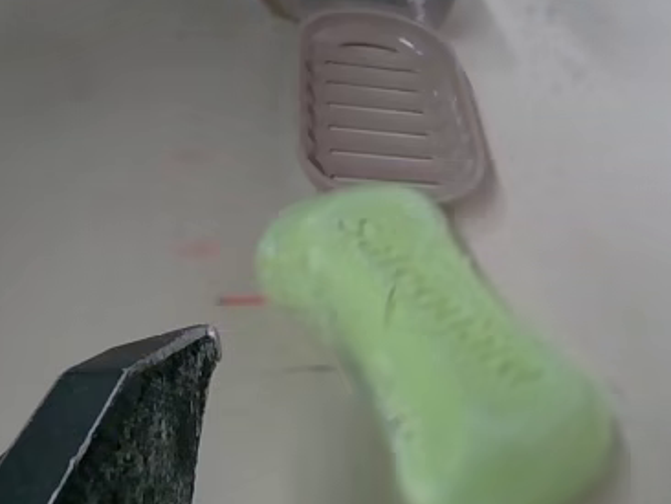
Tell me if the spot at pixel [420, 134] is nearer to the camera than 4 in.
nope
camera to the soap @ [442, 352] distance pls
14.5 cm
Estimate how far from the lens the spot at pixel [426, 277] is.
15.5 cm
